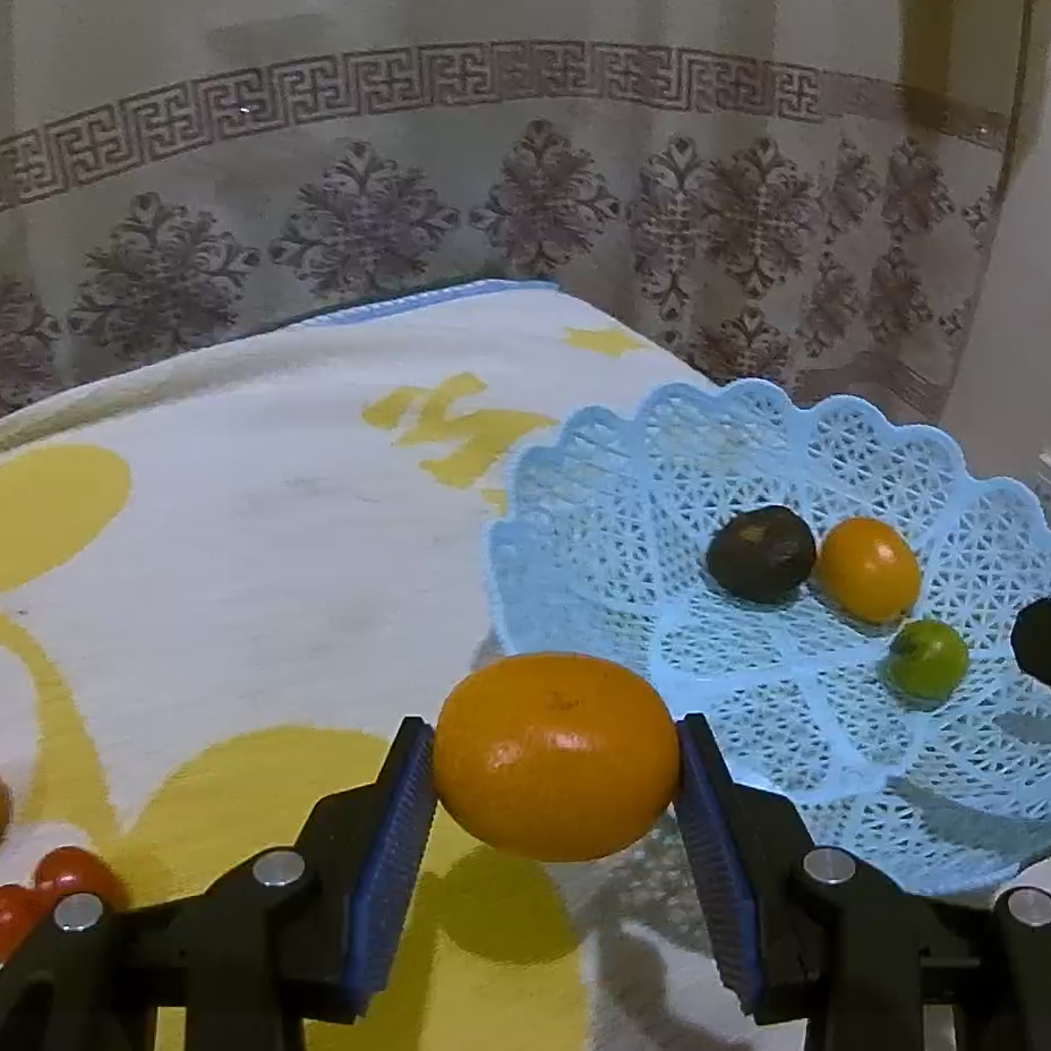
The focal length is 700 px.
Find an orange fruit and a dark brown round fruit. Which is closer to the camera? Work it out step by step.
Orange fruit: pixel (557, 751), depth: about 10.4 cm
Dark brown round fruit: pixel (765, 552), depth: about 24.8 cm
Comparison: 10.4 < 24.8
Answer: orange fruit
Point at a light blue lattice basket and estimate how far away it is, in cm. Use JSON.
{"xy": [959, 792], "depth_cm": 18.4}
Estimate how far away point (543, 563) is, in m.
0.22
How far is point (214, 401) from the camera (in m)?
0.37
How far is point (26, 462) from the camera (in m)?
0.33
